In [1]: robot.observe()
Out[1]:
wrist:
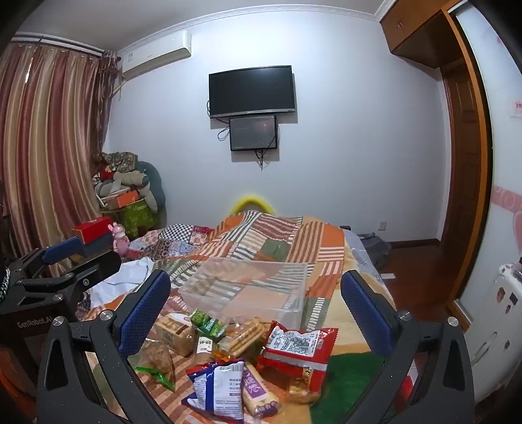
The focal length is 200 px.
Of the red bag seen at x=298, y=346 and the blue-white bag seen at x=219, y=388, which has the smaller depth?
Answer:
the blue-white bag
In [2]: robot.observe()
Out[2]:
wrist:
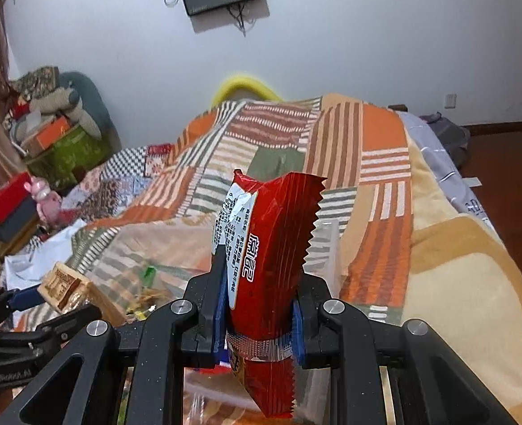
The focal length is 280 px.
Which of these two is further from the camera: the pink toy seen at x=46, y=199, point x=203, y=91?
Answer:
point x=203, y=91
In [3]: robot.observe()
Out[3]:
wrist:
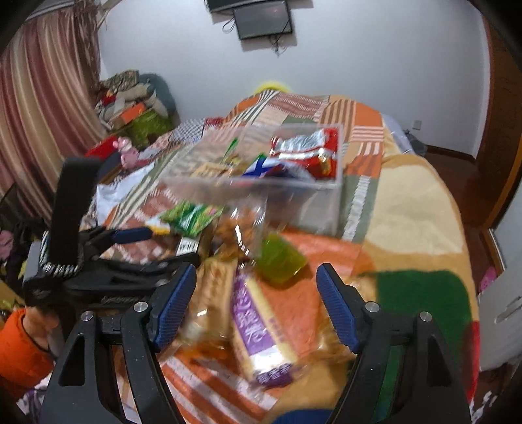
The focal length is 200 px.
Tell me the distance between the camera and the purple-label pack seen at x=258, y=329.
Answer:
14.0 cm
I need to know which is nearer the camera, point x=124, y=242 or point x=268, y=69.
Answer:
point x=124, y=242
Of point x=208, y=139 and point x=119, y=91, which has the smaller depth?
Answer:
point x=208, y=139
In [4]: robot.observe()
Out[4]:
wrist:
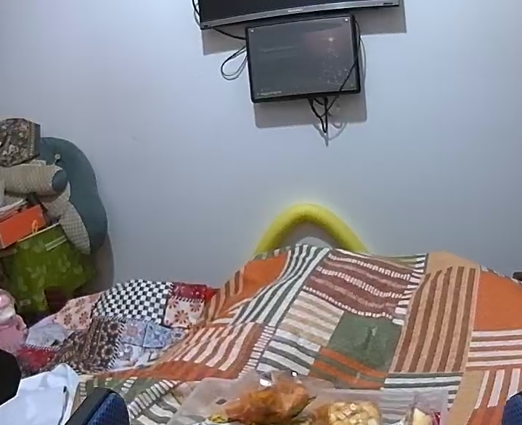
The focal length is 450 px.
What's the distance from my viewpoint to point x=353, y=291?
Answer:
80.9 cm
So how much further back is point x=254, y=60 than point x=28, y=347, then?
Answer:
48.5 cm
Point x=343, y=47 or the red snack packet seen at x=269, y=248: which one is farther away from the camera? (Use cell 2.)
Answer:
point x=343, y=47
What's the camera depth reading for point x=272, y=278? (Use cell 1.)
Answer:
48.0 cm
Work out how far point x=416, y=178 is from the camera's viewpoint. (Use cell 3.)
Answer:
23.6 cm
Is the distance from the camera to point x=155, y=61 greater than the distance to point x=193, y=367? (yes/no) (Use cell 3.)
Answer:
yes
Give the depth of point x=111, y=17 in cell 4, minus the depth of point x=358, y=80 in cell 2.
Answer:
39.6 cm
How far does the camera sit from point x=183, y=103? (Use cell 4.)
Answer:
174.5 cm
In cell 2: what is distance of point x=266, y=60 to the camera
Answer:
131.0 cm
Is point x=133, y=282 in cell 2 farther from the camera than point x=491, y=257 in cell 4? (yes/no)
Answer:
no
